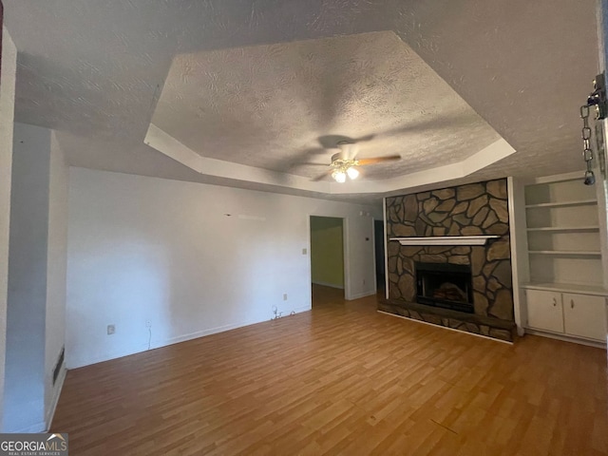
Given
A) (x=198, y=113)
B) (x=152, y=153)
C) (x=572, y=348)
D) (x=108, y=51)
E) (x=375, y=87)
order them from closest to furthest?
(x=108, y=51), (x=375, y=87), (x=198, y=113), (x=152, y=153), (x=572, y=348)

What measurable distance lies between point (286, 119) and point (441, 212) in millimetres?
3393

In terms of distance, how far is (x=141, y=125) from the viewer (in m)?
1.95

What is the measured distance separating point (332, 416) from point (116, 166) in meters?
3.42

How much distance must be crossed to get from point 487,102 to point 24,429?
4.01 m

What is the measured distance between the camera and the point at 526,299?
3.73 meters

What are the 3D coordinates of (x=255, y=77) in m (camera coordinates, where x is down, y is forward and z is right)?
(-1.00, 1.68, -0.33)

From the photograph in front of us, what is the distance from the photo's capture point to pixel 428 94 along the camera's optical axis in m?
1.92

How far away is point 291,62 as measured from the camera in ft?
5.05

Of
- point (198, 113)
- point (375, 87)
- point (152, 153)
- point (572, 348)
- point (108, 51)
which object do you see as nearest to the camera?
point (108, 51)

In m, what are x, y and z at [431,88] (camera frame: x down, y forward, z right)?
(-1.01, 1.84, 0.93)

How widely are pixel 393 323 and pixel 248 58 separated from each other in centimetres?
424

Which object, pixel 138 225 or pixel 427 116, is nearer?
pixel 427 116

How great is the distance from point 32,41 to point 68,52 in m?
0.11

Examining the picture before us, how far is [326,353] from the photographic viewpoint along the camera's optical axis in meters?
3.14

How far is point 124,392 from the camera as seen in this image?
2400 mm

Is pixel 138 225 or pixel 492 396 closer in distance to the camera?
pixel 492 396

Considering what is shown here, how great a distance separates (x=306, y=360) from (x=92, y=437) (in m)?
1.94

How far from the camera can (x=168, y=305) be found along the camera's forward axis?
11.6 ft

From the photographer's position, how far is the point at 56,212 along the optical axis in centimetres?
231

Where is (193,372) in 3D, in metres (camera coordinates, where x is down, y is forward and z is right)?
(1.57, 2.75, -1.20)

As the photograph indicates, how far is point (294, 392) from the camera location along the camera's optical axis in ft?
7.70
